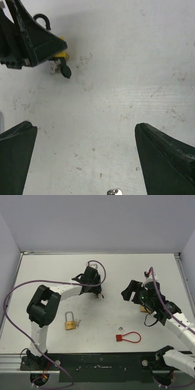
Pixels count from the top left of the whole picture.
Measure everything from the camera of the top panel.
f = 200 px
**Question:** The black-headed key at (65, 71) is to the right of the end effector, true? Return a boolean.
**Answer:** False

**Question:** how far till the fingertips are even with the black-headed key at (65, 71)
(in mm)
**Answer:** Around 186 mm.

